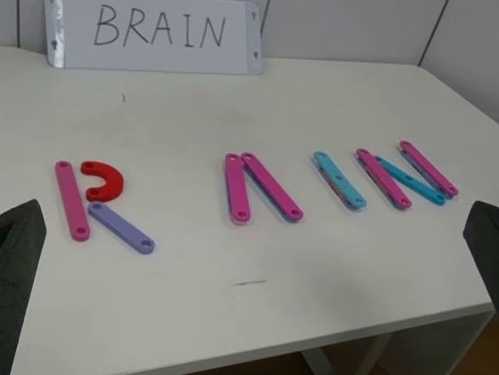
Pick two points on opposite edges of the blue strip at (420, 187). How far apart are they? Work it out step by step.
True span ≈ 9.8 cm
Edge pixels: (380, 163), (445, 202)
Span in the image = sqrt((445 - 380)^2 + (202 - 163)^2) = 76 px
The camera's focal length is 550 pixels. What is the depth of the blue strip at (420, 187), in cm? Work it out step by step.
Depth = focal length * true span / span in the image = 550 * 9.8 / 76 = 70.9 cm
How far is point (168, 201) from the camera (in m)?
0.59
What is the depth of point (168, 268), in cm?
51.8
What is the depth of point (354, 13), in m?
0.96
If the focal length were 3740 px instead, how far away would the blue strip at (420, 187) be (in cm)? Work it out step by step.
Depth = focal length * true span / span in the image = 3740 * 9.8 / 76 = 482.3 cm
